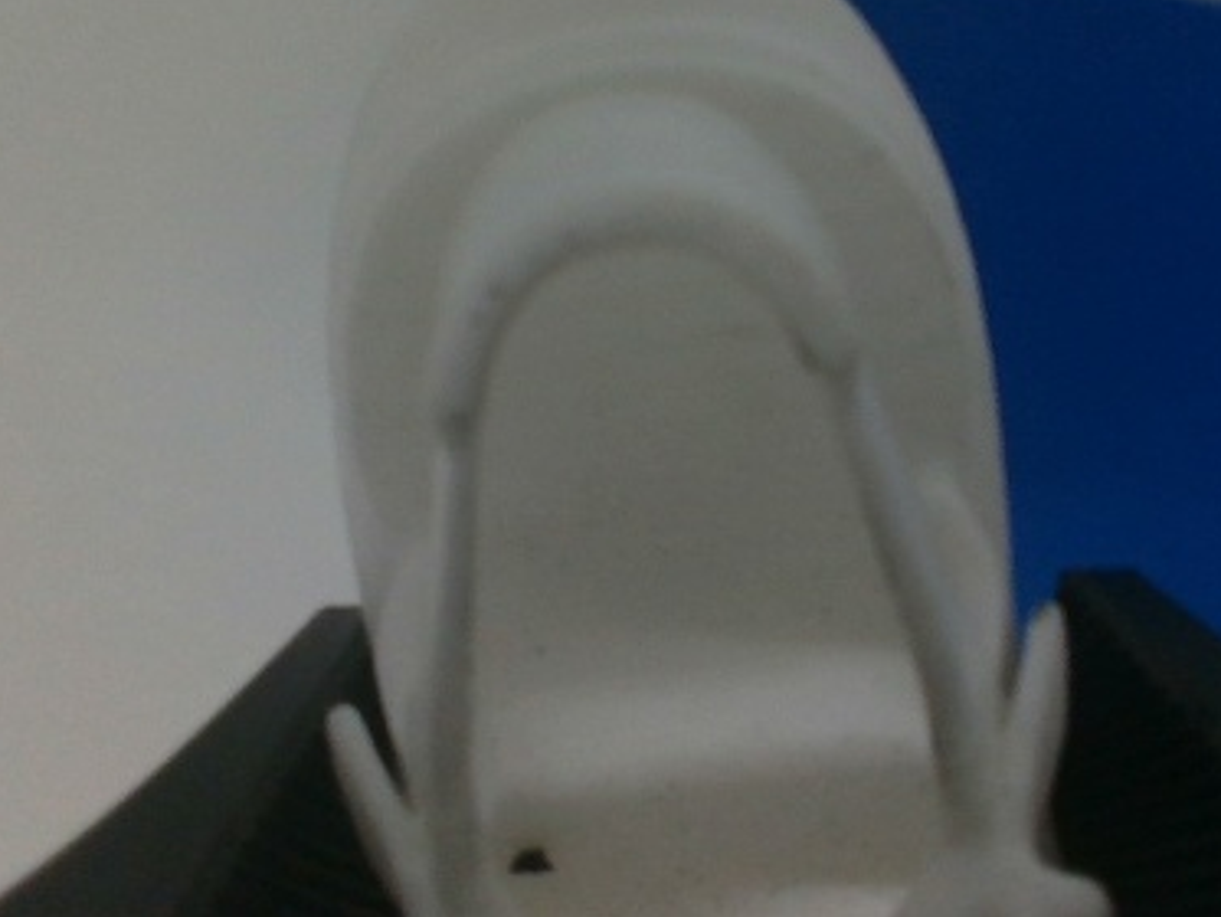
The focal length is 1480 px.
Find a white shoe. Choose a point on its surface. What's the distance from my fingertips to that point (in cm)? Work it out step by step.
Where the fingertips would meet: at (727, 704), depth ≈ 11.9 cm
White shoe: at (653, 702), depth ≈ 10.7 cm
Ahead = object depth - fingertip depth = 10.7 - 11.9 = -1.2 cm
Right of the fingertips ≈ -0.6 cm
Down from the fingertips ≈ -0.3 cm
Straight-line distance = sqrt(ahead^2 + right^2 + down^2) = sqrt((-1.2)^2 + (-0.6)^2 + (-0.3)^2) = 1.4 cm
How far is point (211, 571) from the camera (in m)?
0.191
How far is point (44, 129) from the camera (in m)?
0.184
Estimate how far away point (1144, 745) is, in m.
0.097
